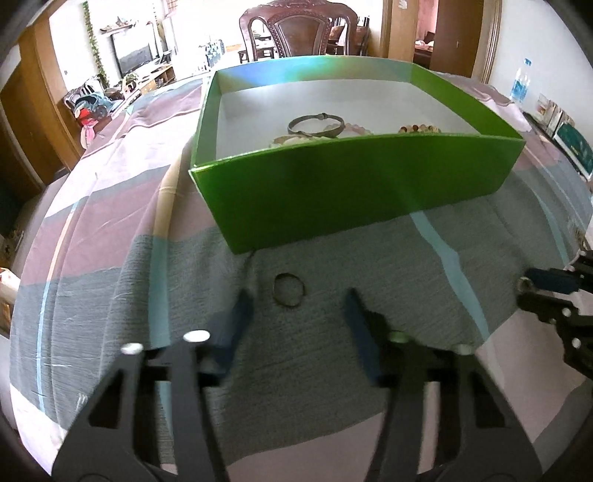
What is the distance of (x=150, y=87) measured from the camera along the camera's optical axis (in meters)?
2.507

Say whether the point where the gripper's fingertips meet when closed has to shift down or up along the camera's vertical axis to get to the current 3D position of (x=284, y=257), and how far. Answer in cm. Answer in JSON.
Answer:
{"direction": "up", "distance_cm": 2.1}

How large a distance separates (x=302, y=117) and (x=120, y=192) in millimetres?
225

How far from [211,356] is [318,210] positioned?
0.092 meters

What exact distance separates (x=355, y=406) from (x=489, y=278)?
0.427ft

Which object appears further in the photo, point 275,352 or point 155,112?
point 155,112

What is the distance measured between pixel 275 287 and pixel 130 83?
3815 millimetres

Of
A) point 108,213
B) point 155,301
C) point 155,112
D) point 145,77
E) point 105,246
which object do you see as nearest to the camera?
point 155,301

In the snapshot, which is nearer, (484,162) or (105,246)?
(484,162)

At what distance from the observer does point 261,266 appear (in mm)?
139

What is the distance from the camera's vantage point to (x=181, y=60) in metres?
3.047

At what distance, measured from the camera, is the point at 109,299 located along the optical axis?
0.127 meters

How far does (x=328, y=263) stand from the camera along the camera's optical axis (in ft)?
0.456

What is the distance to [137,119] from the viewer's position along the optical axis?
32.2cm

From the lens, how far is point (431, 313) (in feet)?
0.379

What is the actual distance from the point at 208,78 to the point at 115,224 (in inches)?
16.90

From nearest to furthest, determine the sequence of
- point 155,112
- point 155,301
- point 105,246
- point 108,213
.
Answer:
1. point 155,301
2. point 105,246
3. point 108,213
4. point 155,112

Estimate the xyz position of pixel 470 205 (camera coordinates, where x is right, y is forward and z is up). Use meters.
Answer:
(0.158, 0.163, 0.027)

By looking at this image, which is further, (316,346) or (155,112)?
(155,112)

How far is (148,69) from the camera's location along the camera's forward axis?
2.633 m

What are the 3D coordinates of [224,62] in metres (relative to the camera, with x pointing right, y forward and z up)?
(-1.398, 3.311, 3.330)

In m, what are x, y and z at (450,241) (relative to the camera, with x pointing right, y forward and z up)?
(0.115, 0.143, -0.004)

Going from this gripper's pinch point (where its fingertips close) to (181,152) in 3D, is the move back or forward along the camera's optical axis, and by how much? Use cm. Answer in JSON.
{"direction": "forward", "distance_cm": 5.0}

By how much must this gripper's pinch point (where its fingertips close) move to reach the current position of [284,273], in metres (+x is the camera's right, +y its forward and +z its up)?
(-0.007, 0.006, 0.012)

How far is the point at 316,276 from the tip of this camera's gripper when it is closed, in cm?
1.6

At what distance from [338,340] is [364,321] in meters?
0.036

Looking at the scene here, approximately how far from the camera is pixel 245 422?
3.40 inches
